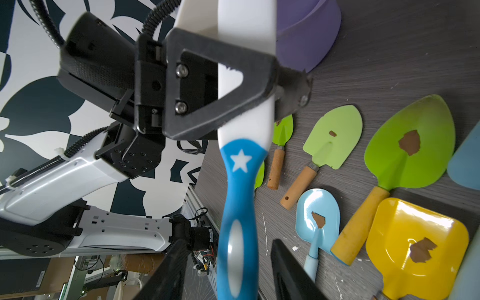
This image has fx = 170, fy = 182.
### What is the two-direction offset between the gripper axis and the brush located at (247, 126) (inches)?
0.3 to the right; 2.3 up

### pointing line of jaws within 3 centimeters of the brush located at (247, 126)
Nope.

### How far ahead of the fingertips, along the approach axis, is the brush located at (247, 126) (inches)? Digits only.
0.8

